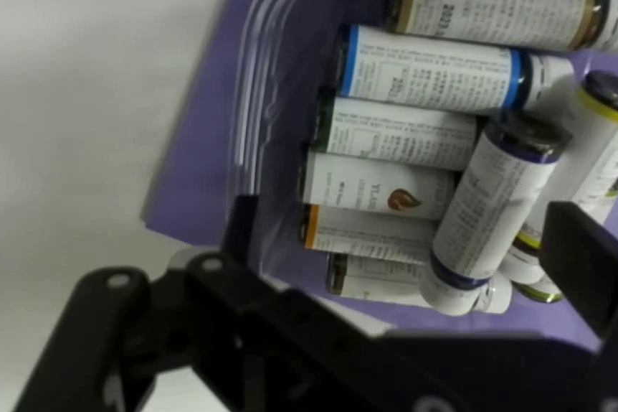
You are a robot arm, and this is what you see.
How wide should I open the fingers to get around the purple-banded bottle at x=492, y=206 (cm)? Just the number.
2.3

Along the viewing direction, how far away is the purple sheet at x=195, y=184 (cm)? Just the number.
23.6

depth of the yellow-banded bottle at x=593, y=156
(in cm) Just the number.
16.1

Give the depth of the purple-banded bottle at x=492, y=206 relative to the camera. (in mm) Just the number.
168

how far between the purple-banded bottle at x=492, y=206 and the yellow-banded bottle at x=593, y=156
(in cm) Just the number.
3.3

